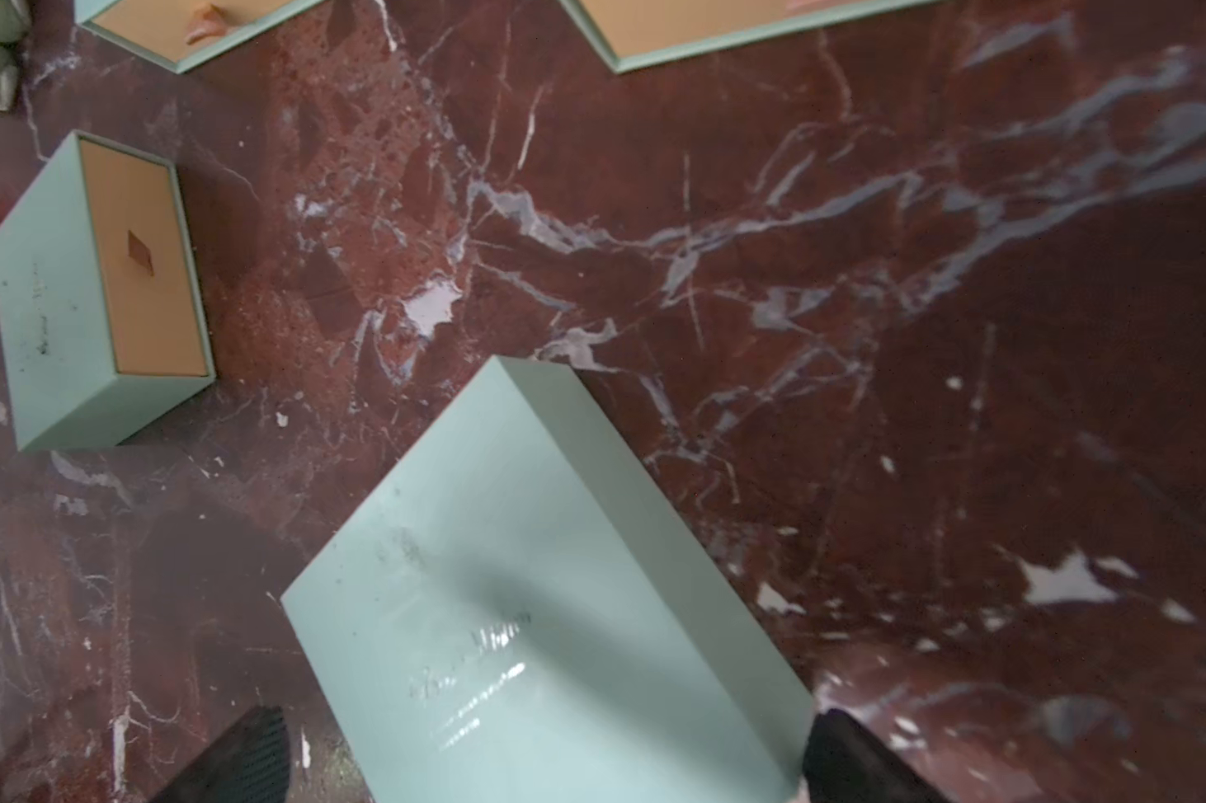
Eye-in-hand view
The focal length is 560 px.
In this picture, how far from the camera is the drawer at x=149, y=293?
Answer:
The depth is 21.1 cm.
